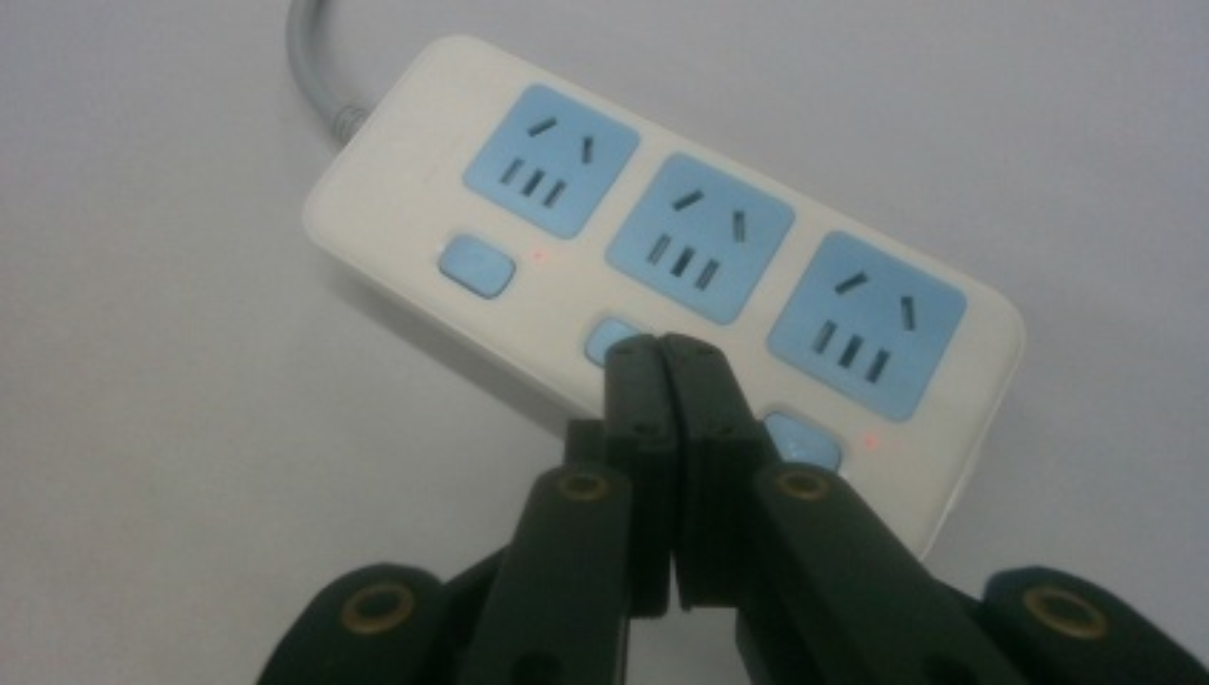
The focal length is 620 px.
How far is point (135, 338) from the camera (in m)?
0.180
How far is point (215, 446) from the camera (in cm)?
17.0
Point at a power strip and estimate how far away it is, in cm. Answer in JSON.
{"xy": [557, 226], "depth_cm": 14.7}
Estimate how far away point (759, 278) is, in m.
0.140
